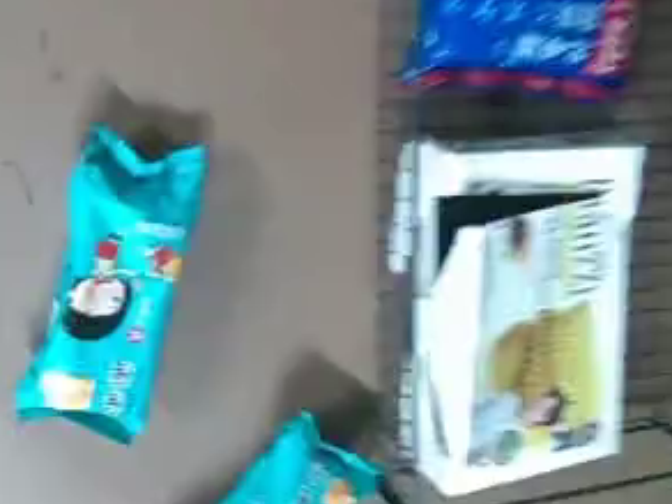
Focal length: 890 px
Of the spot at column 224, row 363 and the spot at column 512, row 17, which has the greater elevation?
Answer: spot at column 512, row 17
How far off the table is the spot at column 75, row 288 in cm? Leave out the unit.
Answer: 3.6
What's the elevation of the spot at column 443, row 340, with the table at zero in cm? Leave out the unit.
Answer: 5.9
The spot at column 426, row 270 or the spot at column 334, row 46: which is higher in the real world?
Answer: spot at column 426, row 270
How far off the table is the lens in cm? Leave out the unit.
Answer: 39.0
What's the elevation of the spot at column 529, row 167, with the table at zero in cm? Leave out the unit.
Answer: 5.2
